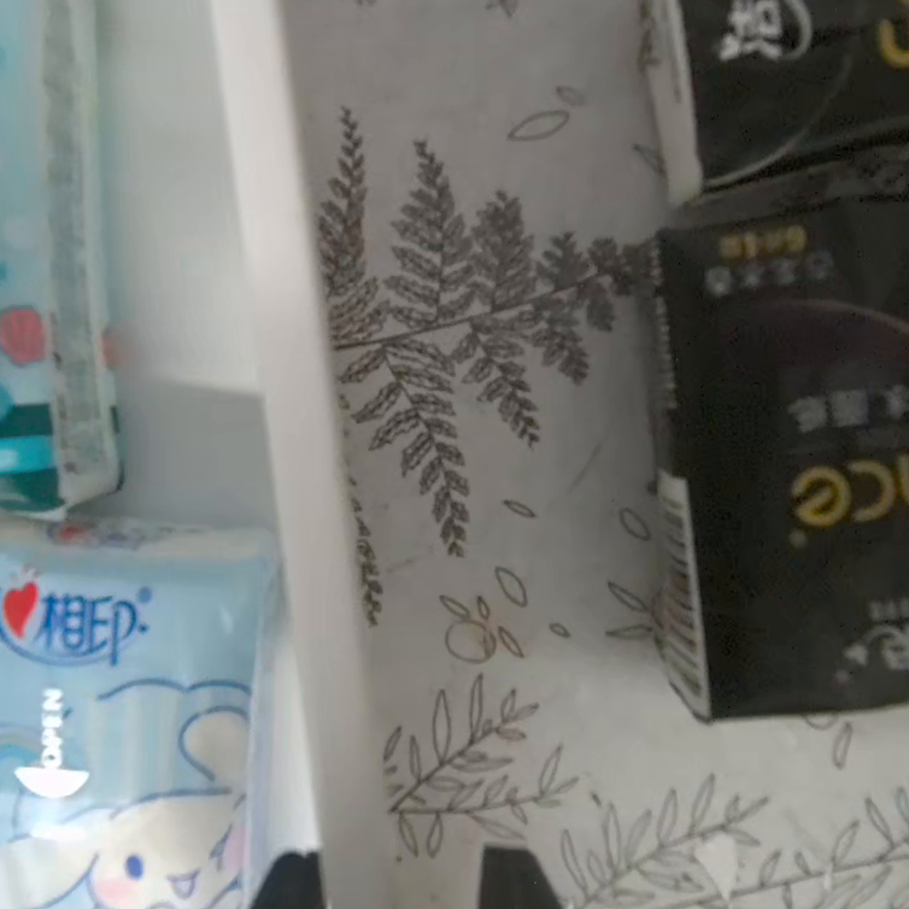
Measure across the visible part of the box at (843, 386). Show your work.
True span ≈ 6.2 cm
Opposite edges: (834, 200), (859, 707)
Apparent span = √((859 − 834)² + (707 − 200)²) = 508 px
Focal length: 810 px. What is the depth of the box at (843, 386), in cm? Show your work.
Distance from the camera = focal length × true span ÷ apparent span = 810 × 6.2 ÷ 508 = 9.9 cm
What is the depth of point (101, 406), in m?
0.124
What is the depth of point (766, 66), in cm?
10.1
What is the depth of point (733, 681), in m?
0.109
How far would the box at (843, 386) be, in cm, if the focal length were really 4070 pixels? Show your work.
Distance from the camera = focal length × true span ÷ apparent span = 4070 × 6.2 ÷ 508 = 49.7 cm
